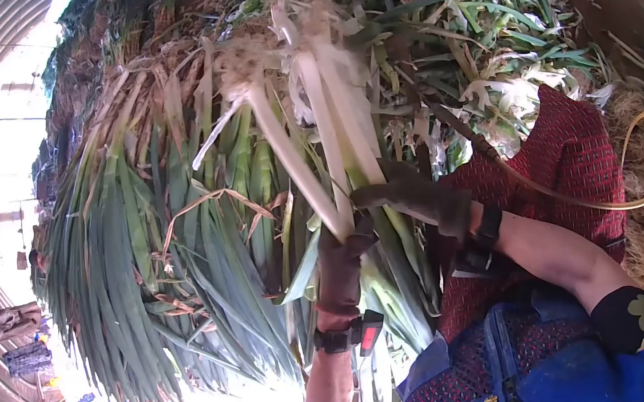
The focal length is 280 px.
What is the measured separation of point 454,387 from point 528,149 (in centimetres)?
44.0

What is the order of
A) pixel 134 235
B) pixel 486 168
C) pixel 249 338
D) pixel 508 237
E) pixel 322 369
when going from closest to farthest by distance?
pixel 508 237
pixel 322 369
pixel 486 168
pixel 134 235
pixel 249 338

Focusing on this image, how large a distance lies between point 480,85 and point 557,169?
0.385 metres

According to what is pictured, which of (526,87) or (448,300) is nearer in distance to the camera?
(448,300)

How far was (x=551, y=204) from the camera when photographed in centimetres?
30.8

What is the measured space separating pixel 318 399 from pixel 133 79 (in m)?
0.817

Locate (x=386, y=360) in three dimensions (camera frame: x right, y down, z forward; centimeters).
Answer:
(14.3, 35.6, 52.7)

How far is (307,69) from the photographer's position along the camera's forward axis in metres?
0.307

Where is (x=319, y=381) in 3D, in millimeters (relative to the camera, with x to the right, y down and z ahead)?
(-5, 246, 318)

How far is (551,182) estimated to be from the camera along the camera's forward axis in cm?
30.3

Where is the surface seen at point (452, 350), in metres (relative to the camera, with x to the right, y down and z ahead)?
(0.144, 0.165, 0.246)

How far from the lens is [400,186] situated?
33.0 centimetres

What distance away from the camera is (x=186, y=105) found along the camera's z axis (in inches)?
23.38

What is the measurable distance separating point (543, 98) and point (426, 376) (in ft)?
1.538

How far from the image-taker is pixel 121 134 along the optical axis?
513mm

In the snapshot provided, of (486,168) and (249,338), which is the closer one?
(486,168)

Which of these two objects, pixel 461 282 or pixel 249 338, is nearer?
pixel 461 282

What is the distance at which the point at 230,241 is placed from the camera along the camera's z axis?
538 mm

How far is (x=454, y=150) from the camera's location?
0.671 metres

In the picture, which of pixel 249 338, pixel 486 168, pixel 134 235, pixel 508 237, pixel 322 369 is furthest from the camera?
pixel 249 338

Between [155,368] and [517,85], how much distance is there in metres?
1.151

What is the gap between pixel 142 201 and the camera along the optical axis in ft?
1.814

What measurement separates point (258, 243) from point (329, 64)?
385 mm
